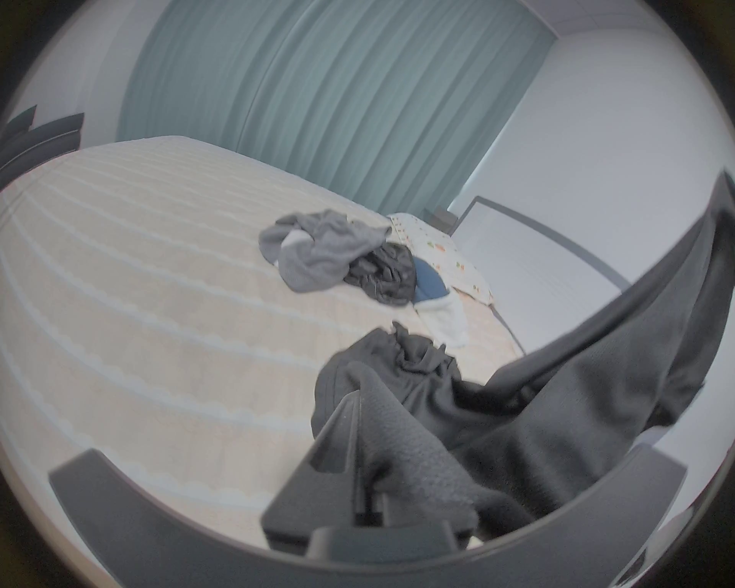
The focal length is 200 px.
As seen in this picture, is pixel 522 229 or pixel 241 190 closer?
pixel 241 190

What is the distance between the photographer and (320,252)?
12.98 inches

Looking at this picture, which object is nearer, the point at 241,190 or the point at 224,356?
the point at 224,356

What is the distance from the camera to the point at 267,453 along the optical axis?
0.458ft

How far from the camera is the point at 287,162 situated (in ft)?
4.070

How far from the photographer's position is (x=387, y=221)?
1.113 meters

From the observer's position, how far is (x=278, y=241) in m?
0.367

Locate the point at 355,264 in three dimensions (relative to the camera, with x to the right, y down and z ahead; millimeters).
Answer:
(-23, -60, 407)

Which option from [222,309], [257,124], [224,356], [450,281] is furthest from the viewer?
[257,124]

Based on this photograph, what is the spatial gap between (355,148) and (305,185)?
1.952 ft

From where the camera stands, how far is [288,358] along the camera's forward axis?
228mm

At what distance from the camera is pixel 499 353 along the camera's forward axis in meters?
0.537

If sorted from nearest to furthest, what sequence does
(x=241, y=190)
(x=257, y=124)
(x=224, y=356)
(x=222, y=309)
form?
1. (x=224, y=356)
2. (x=222, y=309)
3. (x=241, y=190)
4. (x=257, y=124)

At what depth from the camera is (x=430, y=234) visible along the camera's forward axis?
92.7 centimetres

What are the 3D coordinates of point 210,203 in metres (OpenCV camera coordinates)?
(-0.377, -0.218, 0.378)

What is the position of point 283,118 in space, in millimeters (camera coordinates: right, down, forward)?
(-580, -1230, 1044)

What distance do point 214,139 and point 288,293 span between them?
173.8cm

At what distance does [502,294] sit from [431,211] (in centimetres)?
104.8

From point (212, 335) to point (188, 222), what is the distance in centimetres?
27.4

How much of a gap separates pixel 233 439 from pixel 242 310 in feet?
0.525

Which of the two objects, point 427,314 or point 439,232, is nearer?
point 427,314

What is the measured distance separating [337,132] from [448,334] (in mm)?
1467

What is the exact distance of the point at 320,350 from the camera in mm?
260
